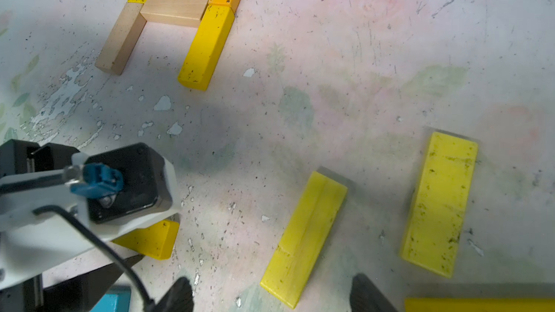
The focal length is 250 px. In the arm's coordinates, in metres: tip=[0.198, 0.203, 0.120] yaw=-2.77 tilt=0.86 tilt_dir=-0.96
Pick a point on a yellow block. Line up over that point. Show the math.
Yellow block: at (284, 279)
Where the gripper would land: (299, 265)
Error right in the picture: about -0.011 m
Error up in the picture: about -0.009 m
Picture right, in the arm's axes = (cos(yaw), sin(yaw)) = (cos(-2.77), sin(-2.77)) = (-0.932, -0.363)
Picture up, in the arm's axes = (-sin(yaw), cos(yaw)) = (0.363, -0.932)
Move = error right * picture right + error up * picture up = -0.011 * (-0.932, -0.363) + (-0.009) * (0.363, -0.932) = (0.007, 0.012) m
New position = tip + move = (0.198, 0.203) + (0.007, 0.012) = (0.205, 0.215) m
Length of the move = sqrt(0.007^2 + 0.012^2) = 0.014 m
Lined up already (within 0.02 m)? 0.014 < 0.02, so yes
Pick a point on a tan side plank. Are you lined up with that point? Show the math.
Tan side plank: at (165, 8)
Where the gripper would land: (299, 265)
Error right in the picture: about -0.151 m
Error up in the picture: about 0.260 m
Picture right, in the arm's axes = (cos(yaw), sin(yaw)) = (cos(-2.77), sin(-2.77)) = (-0.932, -0.363)
Picture up, in the arm's axes = (-sin(yaw), cos(yaw)) = (0.363, -0.932)
Move = error right * picture right + error up * picture up = -0.151 * (-0.932, -0.363) + 0.260 * (0.363, -0.932) = (0.235, -0.188) m
New position = tip + move = (0.198, 0.203) + (0.235, -0.188) = (0.433, 0.015) m
Length of the move = sqrt(0.235^2 + (-0.188)^2) = 0.301 m
Lined up (within 0.02 m)? 0.301 >= 0.02, so no
